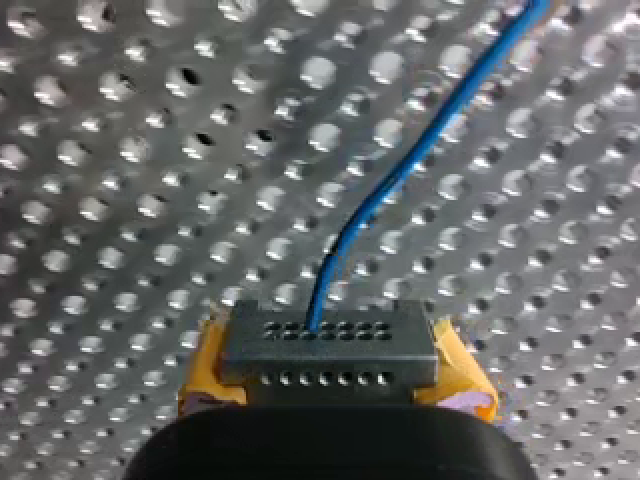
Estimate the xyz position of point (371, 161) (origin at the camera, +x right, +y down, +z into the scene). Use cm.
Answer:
(1.6, -2.5, 19.3)

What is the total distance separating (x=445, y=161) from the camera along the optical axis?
7.59 inches

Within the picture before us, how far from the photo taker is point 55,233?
21.1 cm

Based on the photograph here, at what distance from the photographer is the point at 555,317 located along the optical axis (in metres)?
0.227

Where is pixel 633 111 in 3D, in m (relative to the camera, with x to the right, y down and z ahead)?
(0.094, -0.039, 0.183)

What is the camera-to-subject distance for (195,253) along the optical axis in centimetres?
21.4

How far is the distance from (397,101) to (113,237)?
108 mm

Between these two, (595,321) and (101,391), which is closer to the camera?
(595,321)

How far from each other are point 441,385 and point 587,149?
0.111 metres

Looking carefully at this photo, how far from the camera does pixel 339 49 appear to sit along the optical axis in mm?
175

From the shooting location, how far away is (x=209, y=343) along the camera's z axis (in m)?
0.124

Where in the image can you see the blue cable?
[409,163]

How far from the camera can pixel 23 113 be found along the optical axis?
0.187 metres

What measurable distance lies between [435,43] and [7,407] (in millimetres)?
228

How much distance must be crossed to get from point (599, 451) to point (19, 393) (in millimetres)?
252

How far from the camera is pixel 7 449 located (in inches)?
10.81

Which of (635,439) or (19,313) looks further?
(635,439)

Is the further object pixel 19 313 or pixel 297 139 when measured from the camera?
pixel 19 313
